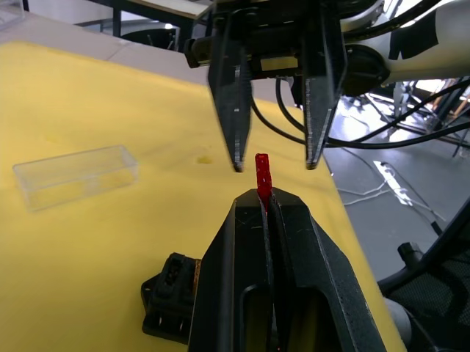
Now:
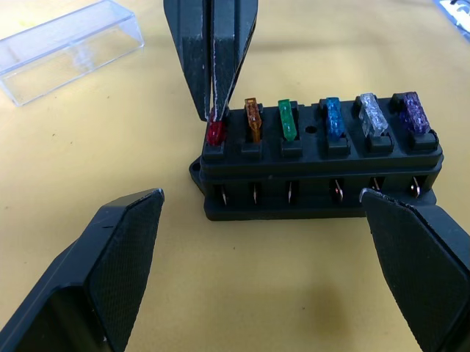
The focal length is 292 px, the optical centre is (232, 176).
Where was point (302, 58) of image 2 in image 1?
hidden
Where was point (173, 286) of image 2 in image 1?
out of view
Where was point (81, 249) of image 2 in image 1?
on the gripper
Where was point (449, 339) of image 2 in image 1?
on the gripper
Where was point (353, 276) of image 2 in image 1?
out of view
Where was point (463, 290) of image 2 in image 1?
on the gripper
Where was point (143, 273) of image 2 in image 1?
on the gripper
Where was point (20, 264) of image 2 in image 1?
out of view
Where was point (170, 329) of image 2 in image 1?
out of view
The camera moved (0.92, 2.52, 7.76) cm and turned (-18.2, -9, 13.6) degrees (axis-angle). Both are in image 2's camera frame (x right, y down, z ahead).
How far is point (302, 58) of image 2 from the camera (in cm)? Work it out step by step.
Match in image 1: hidden, so can't triangulate
Depth ≈ 18.9 cm
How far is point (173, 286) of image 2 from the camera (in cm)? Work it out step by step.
Match in image 1: out of view, so can't triangulate
Depth ≈ 10.9 cm
